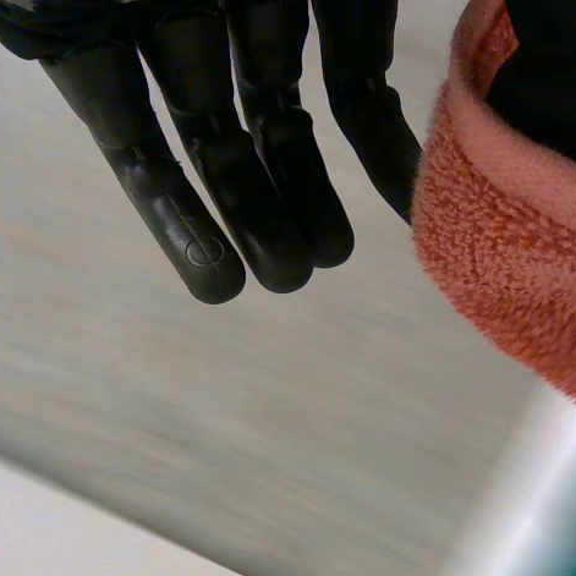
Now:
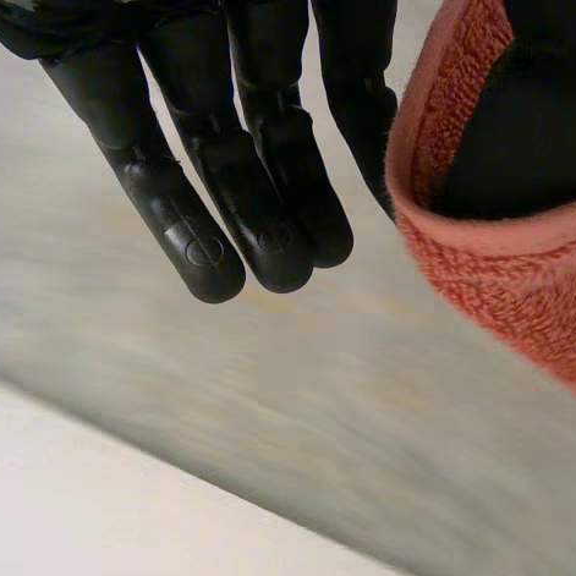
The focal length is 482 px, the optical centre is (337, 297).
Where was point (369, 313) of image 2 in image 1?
[153, 274]
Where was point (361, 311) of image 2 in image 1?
[145, 270]
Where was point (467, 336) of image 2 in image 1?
[248, 309]
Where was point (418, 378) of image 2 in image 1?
[195, 344]
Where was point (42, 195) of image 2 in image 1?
out of view
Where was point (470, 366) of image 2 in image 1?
[247, 338]
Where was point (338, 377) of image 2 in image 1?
[112, 334]
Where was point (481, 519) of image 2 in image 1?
[238, 483]
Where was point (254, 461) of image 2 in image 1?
[10, 413]
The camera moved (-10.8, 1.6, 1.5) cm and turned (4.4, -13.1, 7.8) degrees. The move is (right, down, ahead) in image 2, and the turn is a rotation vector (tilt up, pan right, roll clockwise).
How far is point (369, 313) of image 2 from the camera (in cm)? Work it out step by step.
Match in image 1: (153, 274)
Lens distortion: small
Without the rotation = (153, 274) rotated by (-4.4, 13.1, -7.8) degrees = (272, 328)
Disparity in x = 272 − 369 = -97 px
Pixels from centre = 272 − 337 = -65 px
Depth = (focal length × move right − pixels from centre × move ahead) / disparity = (482 × (-10.8) − (-65) × 1.5) / (-97) = (-5205.6 − (-97.5)) / (-97) = -5108.1 / (-97) = 52.7 cm
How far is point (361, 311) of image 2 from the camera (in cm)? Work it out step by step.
Match in image 1: (145, 270)
Lens distortion: small
Without the rotation = (145, 270) rotated by (-4.4, 13.1, -7.8) degrees = (264, 325)
Disparity in x = 264 − 361 = -97 px
Pixels from centre = 264 − 337 = -73 px
Depth = (focal length × move right − pixels from centre × move ahead) / disparity = (482 × (-10.8) − (-73) × 1.5) / (-97) = (-5205.6 − (-109.5)) / (-97) = -5096.1 / (-97) = 52.5 cm
